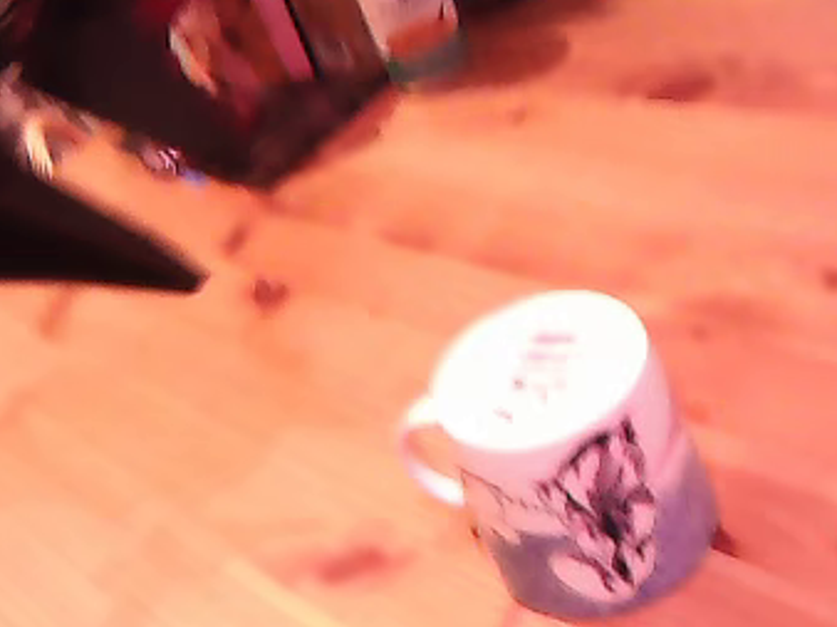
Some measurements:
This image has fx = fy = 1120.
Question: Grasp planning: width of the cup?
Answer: 3.0 inches

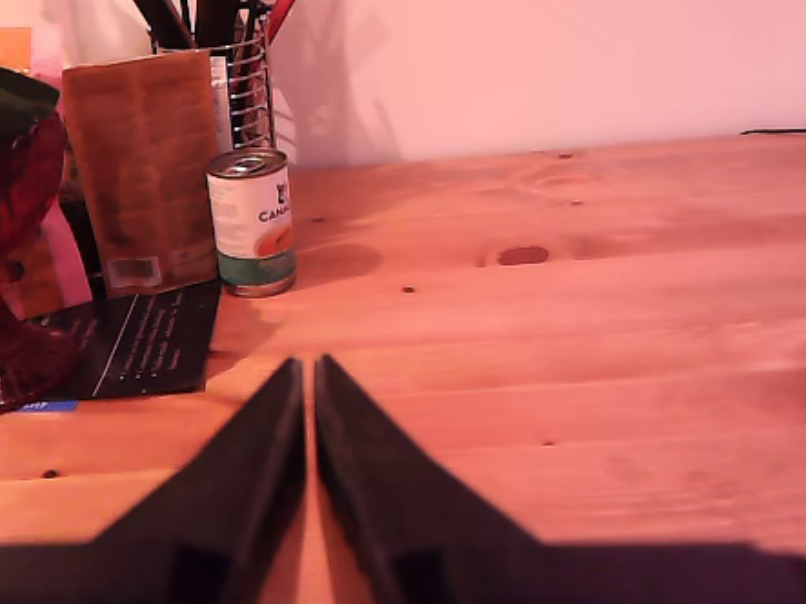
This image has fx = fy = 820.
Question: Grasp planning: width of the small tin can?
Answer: 2.0 inches

